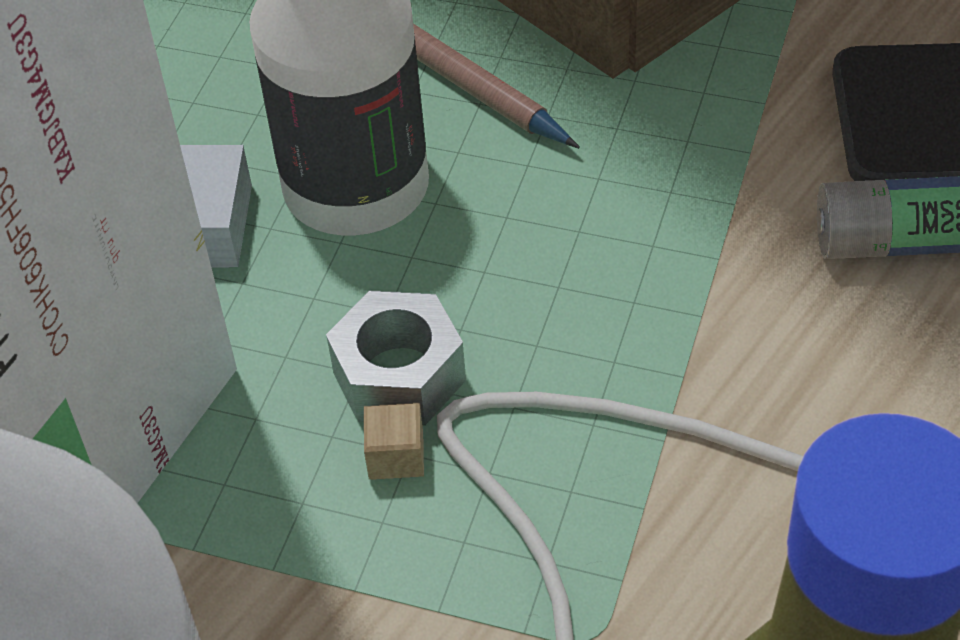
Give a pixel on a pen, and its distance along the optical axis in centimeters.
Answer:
(488, 88), 65.0 centimeters

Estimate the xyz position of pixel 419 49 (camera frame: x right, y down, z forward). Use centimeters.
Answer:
(-2.3, -10.3, 66.8)

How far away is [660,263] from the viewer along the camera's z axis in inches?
23.81

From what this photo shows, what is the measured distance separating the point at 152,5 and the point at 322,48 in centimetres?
17.3

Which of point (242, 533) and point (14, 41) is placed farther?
point (242, 533)

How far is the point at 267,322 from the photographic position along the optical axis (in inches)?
23.49

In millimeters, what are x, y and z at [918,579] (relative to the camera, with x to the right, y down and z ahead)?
(65, 38, 259)

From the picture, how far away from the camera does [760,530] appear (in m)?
0.54

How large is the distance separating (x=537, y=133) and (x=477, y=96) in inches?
1.16

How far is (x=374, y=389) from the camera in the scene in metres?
0.55

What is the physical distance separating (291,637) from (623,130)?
0.23 m

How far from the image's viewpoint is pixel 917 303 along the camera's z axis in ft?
1.93

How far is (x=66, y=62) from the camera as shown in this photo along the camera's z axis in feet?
1.44

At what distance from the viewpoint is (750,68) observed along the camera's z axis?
2.181 ft

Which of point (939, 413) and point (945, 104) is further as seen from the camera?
point (945, 104)

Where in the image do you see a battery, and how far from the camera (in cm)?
(889, 217), 58.3 cm

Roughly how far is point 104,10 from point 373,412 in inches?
6.31

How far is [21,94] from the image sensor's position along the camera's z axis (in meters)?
0.43

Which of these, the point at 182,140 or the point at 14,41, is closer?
the point at 14,41
